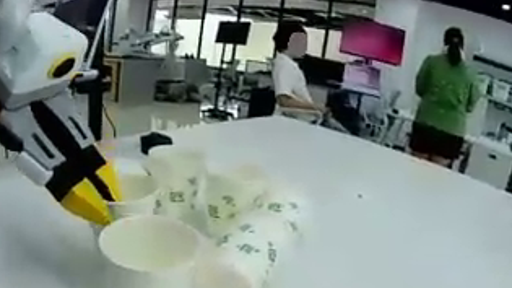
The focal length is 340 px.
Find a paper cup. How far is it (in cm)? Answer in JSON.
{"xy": [233, 272], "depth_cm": 27.3}
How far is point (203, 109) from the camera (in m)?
5.074
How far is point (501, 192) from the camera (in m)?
0.814
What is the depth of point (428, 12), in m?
3.952
